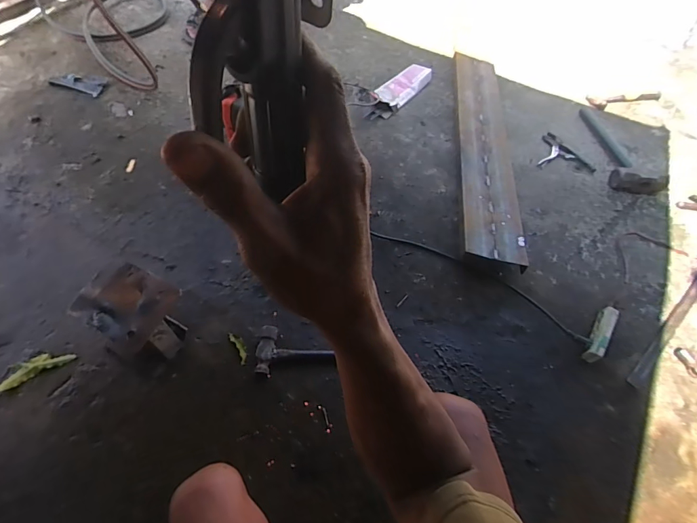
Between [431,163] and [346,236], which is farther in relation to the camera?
[431,163]

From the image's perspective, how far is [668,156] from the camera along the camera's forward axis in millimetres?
1262

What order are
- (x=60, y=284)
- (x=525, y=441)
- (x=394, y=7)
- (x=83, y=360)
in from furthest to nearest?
(x=394, y=7)
(x=60, y=284)
(x=83, y=360)
(x=525, y=441)

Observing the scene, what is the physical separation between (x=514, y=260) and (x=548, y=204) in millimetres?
300

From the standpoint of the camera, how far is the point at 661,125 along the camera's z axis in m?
1.393

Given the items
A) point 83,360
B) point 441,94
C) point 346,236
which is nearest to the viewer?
point 346,236

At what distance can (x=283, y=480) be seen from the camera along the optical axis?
2.547ft

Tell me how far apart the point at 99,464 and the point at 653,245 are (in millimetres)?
1294

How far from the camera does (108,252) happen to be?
41.20 inches

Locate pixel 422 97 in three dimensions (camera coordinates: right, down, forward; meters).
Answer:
(0.263, -0.586, 1.500)

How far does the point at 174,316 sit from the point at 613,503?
912mm

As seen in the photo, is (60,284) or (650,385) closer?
(650,385)

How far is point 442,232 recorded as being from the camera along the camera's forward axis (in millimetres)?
1069

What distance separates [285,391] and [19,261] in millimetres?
751

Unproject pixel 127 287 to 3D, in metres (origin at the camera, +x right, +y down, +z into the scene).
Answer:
(-0.389, 0.046, 0.738)

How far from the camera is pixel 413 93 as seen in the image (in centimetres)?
143.5

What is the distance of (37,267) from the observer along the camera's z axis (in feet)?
3.366

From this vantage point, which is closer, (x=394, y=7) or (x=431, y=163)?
(x=431, y=163)

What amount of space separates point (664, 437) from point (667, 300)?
296 millimetres

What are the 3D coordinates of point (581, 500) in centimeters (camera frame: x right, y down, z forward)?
(40.4, 41.6, 72.7)

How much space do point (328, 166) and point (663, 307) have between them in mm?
980

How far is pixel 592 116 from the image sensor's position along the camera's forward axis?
1461 millimetres

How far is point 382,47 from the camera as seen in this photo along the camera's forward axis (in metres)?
1.635
